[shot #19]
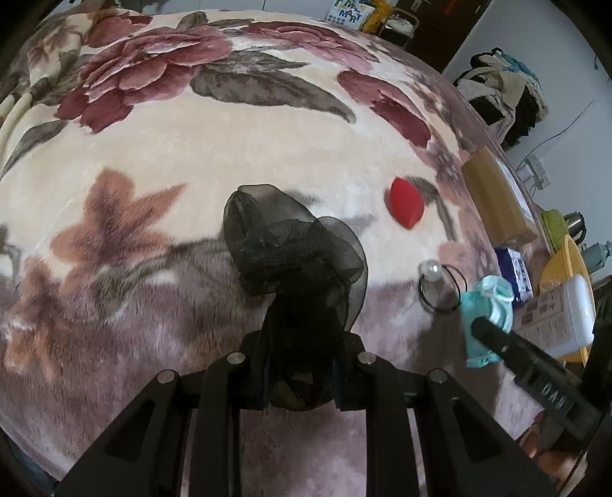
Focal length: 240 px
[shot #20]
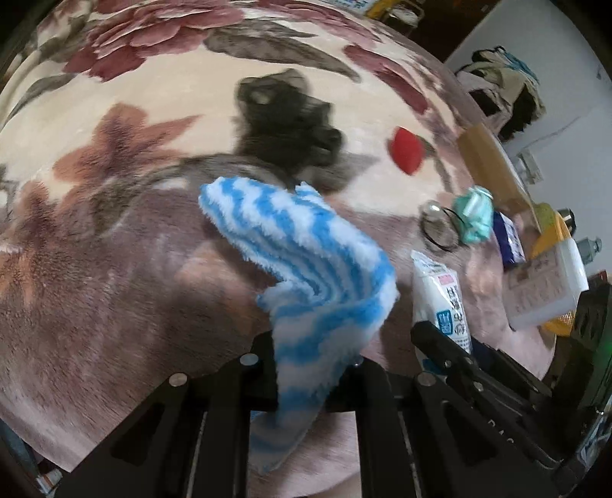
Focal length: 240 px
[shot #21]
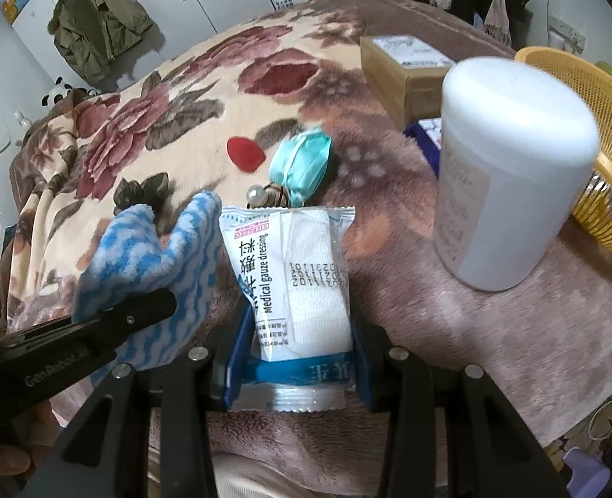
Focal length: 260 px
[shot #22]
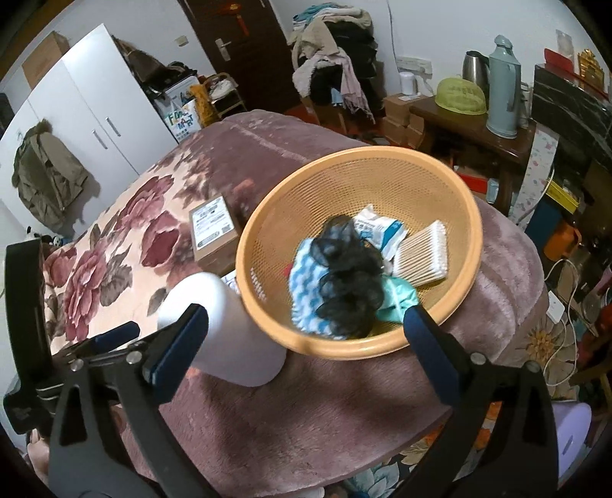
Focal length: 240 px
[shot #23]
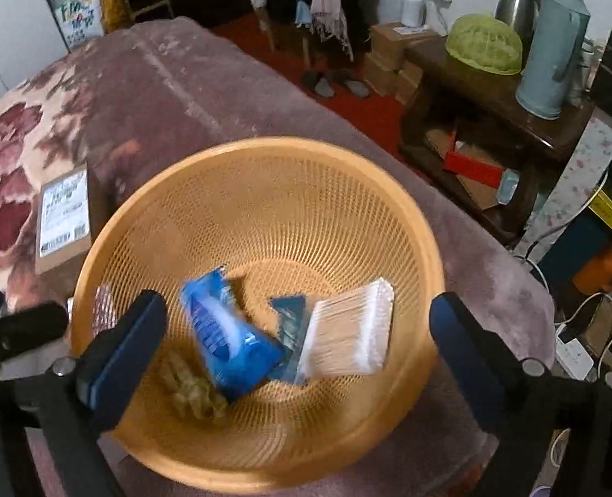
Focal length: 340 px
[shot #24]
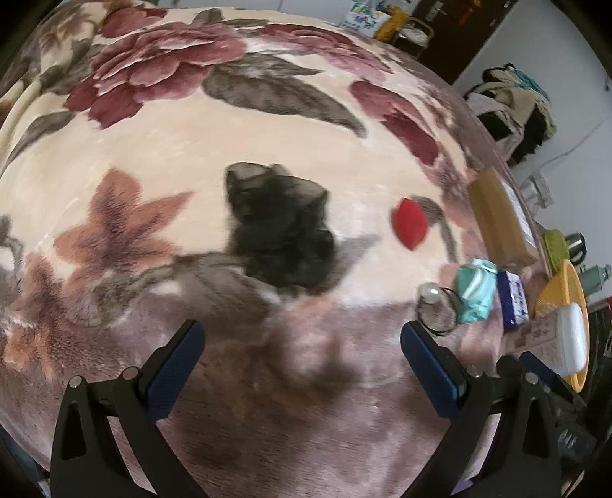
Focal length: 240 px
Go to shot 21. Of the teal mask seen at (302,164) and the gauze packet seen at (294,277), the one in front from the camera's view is the gauze packet.
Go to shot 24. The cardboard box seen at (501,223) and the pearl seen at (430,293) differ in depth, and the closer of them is the pearl.
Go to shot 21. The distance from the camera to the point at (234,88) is 45 centimeters.
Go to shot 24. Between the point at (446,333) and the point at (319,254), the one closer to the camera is the point at (319,254).
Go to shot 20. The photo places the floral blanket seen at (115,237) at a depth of 14 centimeters.
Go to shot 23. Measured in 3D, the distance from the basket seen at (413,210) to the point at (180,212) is 21 centimeters.
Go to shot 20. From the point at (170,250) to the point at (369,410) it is 16 centimeters.
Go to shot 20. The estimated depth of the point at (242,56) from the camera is 26 centimeters.
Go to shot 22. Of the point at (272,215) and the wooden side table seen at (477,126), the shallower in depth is the point at (272,215).
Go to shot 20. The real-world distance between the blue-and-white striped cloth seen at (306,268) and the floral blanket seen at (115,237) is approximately 15 centimeters.
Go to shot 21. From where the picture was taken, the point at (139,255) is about 11 centimeters away.
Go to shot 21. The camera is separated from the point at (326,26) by 47 centimeters.
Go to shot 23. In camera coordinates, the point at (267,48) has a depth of 167 centimeters.
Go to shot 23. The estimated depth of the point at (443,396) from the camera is 25 centimeters.
